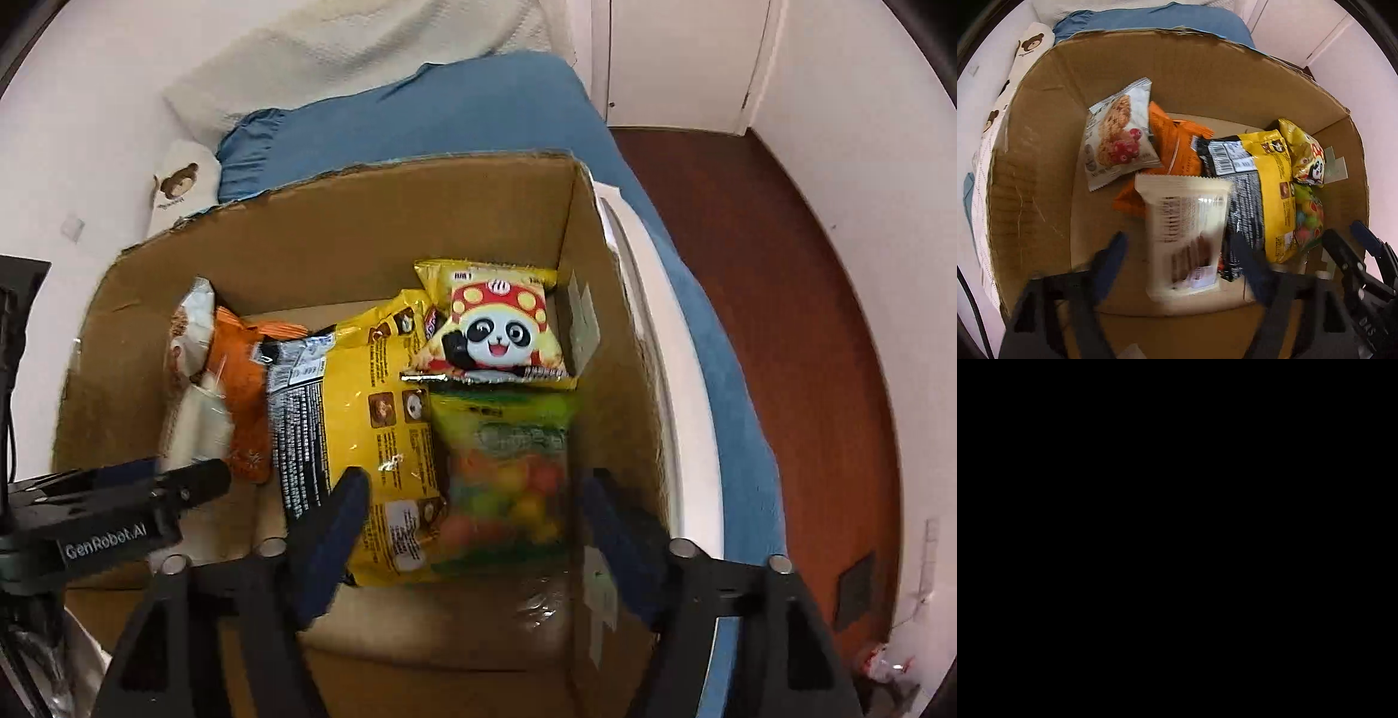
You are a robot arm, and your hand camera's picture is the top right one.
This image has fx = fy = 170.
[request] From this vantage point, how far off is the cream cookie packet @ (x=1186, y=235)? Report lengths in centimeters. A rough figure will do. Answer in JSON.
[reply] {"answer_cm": 13}
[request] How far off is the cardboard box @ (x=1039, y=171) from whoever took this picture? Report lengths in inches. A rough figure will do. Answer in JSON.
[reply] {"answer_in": 4}
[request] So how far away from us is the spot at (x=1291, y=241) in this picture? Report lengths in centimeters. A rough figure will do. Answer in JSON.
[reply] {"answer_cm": 15}
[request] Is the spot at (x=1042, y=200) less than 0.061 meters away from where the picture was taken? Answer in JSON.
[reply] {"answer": false}
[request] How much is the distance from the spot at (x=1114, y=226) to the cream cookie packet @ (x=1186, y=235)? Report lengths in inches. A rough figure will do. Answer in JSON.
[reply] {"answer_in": 3}
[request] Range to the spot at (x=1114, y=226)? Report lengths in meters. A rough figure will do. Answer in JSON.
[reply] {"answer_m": 0.16}
